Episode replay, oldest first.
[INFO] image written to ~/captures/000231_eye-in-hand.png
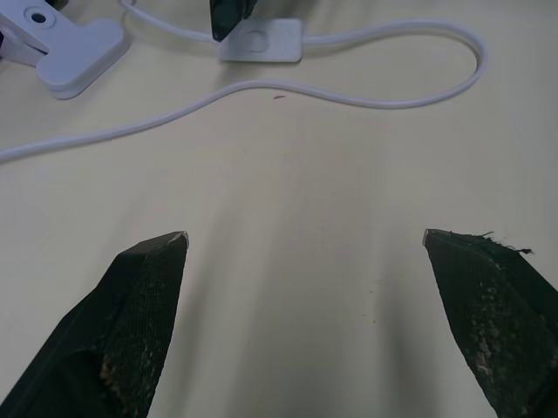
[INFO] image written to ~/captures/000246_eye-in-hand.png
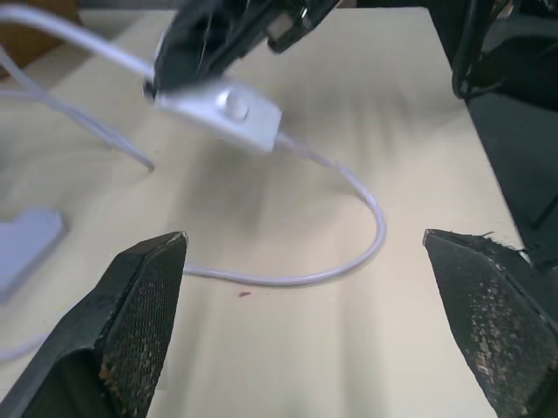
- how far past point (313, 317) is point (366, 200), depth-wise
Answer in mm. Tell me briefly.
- By about 55 mm.
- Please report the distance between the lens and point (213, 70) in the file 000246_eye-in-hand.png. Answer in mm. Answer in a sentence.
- The depth is 151 mm.
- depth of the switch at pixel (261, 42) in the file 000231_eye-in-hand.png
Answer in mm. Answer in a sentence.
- That's 224 mm.
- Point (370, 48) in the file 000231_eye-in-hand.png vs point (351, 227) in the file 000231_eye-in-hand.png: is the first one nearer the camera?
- No
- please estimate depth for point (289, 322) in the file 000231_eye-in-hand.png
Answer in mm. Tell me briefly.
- Approximately 143 mm.
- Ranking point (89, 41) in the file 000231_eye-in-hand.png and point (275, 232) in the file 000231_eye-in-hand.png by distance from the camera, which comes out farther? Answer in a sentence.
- Point (89, 41) in the file 000231_eye-in-hand.png is further away.
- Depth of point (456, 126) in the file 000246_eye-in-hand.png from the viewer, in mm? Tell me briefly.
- Roughly 291 mm.
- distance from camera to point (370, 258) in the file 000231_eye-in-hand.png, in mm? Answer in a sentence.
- I'd estimate 152 mm.
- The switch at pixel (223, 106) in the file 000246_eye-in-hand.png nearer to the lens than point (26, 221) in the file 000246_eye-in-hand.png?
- Yes
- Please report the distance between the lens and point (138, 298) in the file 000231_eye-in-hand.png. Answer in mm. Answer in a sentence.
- The camera is 69 mm from point (138, 298) in the file 000231_eye-in-hand.png.
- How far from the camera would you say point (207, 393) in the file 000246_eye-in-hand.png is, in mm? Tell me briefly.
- Estimated at 164 mm.
